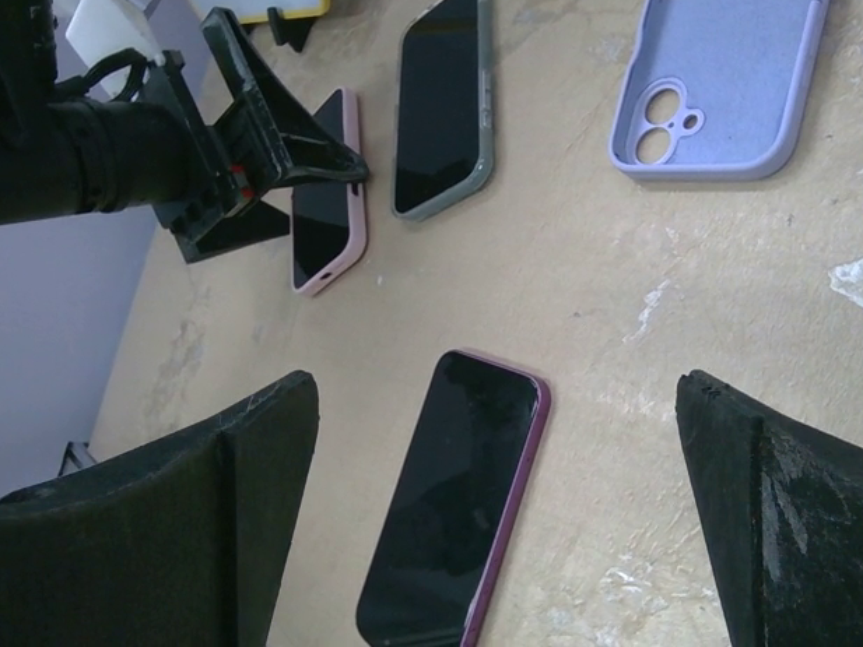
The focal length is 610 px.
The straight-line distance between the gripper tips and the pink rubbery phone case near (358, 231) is 10 in.
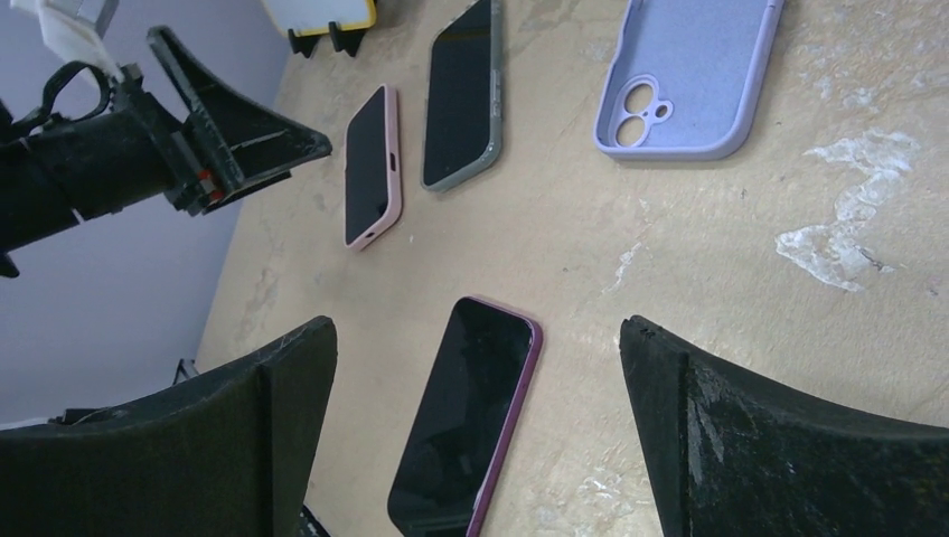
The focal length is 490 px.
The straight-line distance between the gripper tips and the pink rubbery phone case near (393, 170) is 11 in.
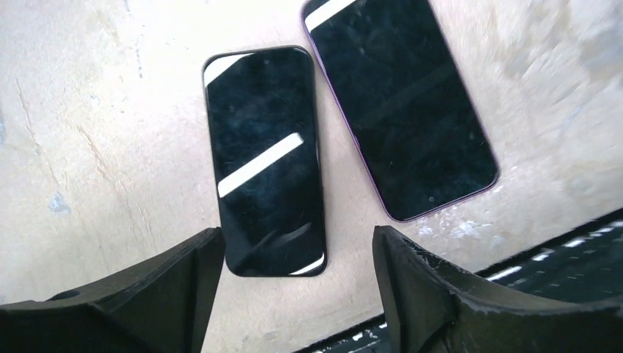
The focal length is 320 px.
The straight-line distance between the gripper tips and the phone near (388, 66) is 4 in.
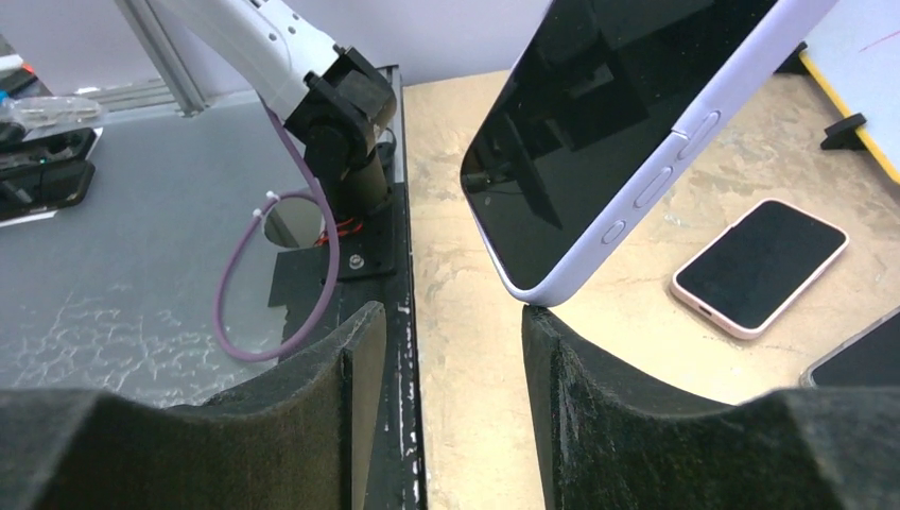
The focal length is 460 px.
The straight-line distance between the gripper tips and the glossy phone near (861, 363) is 13 in.
